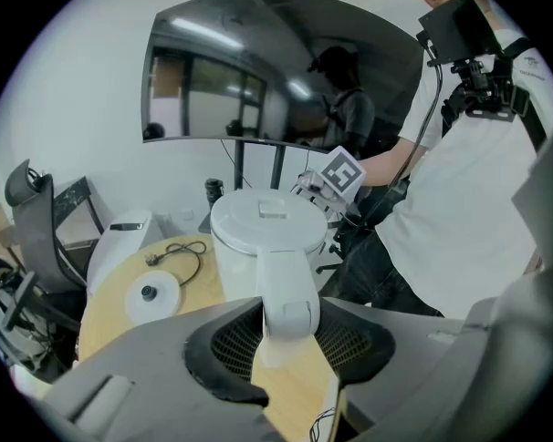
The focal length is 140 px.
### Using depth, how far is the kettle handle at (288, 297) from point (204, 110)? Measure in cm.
66.7

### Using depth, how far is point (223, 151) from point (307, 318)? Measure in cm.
103.1

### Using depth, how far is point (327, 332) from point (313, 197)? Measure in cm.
22.2

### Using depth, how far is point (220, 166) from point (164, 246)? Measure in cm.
72.8

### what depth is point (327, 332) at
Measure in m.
0.080

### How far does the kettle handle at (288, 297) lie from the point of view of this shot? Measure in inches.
3.6

